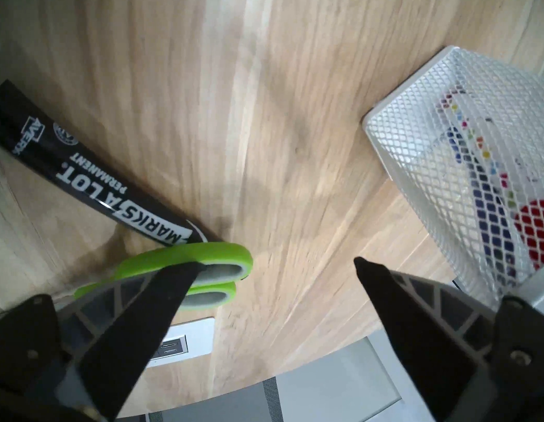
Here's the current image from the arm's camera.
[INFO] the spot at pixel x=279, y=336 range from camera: 389 millimetres
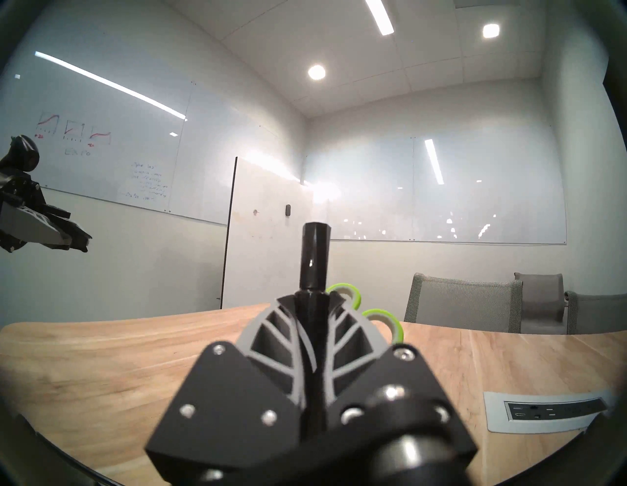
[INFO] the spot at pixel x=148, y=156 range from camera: 1711 millimetres
